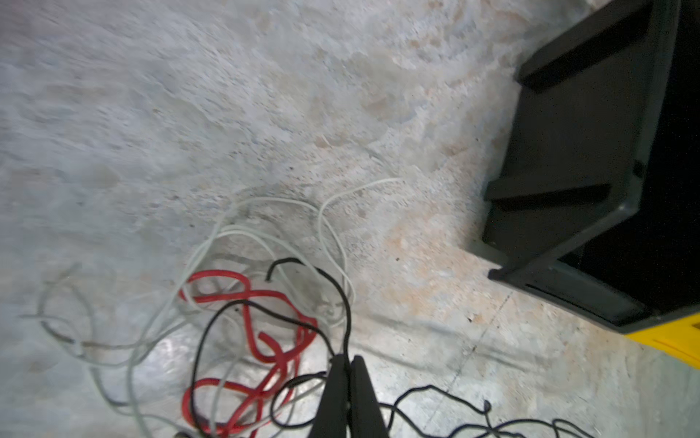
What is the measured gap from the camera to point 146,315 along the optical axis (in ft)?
0.392

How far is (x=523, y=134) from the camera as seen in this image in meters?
0.172

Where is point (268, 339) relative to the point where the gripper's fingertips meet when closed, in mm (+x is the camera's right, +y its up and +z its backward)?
(-40, -7, -39)

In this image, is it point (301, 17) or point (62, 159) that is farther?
point (301, 17)

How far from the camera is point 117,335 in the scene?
0.116m

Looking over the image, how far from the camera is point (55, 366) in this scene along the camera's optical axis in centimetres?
10.9

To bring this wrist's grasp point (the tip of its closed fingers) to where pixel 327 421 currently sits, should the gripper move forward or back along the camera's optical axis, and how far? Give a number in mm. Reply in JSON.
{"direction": "back", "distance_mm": 32}

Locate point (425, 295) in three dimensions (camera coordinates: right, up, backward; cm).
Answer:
(5.3, -4.3, -16.2)

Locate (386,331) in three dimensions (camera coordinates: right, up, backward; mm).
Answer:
(26, -62, -155)

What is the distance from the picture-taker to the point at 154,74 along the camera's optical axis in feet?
0.400

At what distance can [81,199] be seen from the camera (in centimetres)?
11.3

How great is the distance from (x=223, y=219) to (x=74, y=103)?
0.263 feet

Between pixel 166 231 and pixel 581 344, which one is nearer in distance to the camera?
pixel 166 231

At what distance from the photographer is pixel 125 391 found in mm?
117

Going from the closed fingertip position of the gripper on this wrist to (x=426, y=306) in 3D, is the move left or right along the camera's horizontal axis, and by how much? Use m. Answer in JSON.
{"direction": "right", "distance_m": 0.055}

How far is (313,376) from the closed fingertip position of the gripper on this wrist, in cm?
5.8

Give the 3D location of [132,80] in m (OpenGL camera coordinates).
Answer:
(-0.103, 0.066, -0.119)

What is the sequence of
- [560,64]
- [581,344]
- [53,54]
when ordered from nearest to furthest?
[53,54] < [560,64] < [581,344]

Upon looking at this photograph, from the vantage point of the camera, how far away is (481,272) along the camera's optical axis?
6.90 inches

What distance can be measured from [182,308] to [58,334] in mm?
50

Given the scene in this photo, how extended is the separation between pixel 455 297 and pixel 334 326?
8.7 cm

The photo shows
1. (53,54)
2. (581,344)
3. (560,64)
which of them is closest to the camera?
(53,54)

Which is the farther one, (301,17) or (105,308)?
(301,17)

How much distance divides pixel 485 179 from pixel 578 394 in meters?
0.186

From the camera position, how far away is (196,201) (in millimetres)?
126

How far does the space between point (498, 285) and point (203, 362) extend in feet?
0.638

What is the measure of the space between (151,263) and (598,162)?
0.705ft
